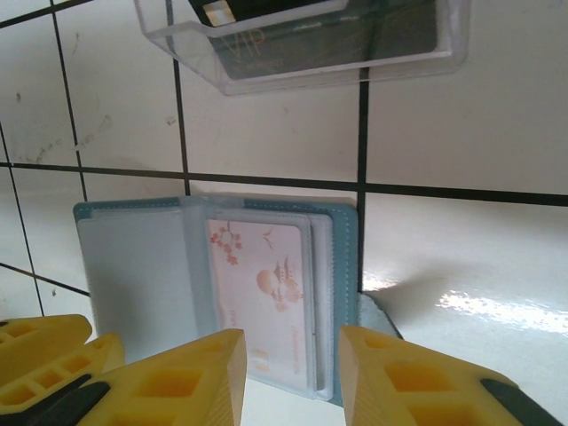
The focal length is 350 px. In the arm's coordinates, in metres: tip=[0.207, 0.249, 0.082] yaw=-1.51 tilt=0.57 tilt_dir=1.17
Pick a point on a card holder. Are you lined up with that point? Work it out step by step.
Card holder: pixel (162, 277)
Where the gripper would land: (372, 263)
Offset right in the picture ≈ -0.108 m
Offset up in the picture ≈ -0.018 m
Picture right, in the arm's axes = (cos(yaw), sin(yaw)) = (cos(-1.51), sin(-1.51)) = (0.061, -0.998)
Picture up, in the arm's axes = (-sin(yaw), cos(yaw)) = (0.998, 0.061)
Move = offset right × picture right + offset up × picture up = -0.108 × (0.061, -0.998) + (-0.018) × (0.998, 0.061) = (-0.025, 0.107) m
Goal = tip + move = (0.207, 0.249) + (-0.025, 0.107) = (0.182, 0.356) m
Distance to move = √((-0.025)² + 0.107²) = 0.110 m
Lined up (within 0.02 m)? 0.110 ≥ 0.02, so no
